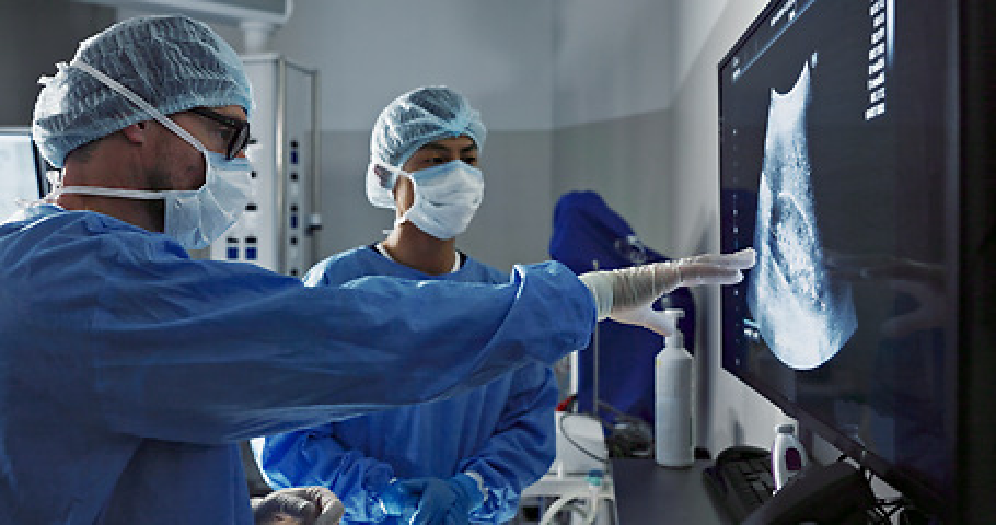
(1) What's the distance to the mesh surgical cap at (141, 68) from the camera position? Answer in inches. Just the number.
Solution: 58.4
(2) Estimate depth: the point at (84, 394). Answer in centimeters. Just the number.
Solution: 127.3
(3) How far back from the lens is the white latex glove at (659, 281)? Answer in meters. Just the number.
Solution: 1.458
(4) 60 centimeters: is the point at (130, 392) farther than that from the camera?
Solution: Yes.
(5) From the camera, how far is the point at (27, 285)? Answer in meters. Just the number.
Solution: 1.278
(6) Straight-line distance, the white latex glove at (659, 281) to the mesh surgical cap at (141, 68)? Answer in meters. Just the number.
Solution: 0.690
